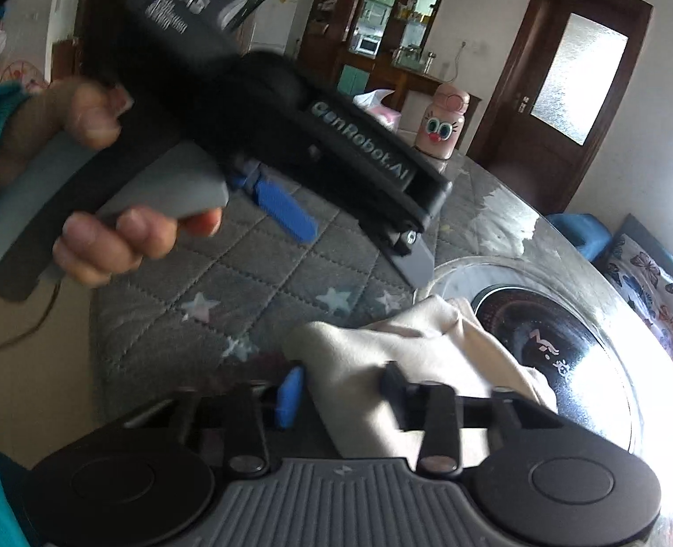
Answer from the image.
Is it the case that the surface at (212, 417) lies farther from the camera than the cream garment at pixel (412, 355)? Reply YES or NO.
NO.

Is it the case that the surface at (141, 82) lies farther from the camera than the surface at (147, 197)? Reply YES or NO.
NO.

Is it the case that the surface at (607, 364) lies farther from the camera than the surface at (463, 182)? Reply YES or NO.
NO.

